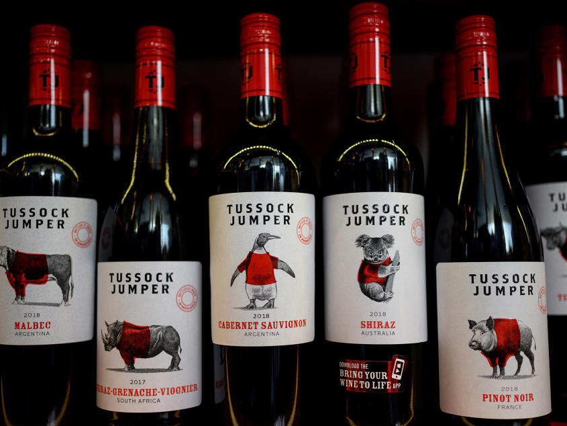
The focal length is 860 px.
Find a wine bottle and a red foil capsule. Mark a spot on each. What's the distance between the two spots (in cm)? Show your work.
Wine bottle: at (263, 261), depth ≈ 59.2 cm
Red foil capsule: at (476, 58), depth ≈ 62.7 cm
Difference across the image ≈ 21.2 cm
Depth difference = 62.7 - 59.2 = 3.5 cm
Straight-line distance = √(difference across the image² + depth difference²) = √(21.2² + 3.5²) = 21.5 cm
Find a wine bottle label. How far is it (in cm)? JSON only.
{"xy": [493, 338], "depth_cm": 59.4}
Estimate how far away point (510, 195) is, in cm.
64.9
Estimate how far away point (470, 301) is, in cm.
60.1
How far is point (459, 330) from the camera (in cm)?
60.4
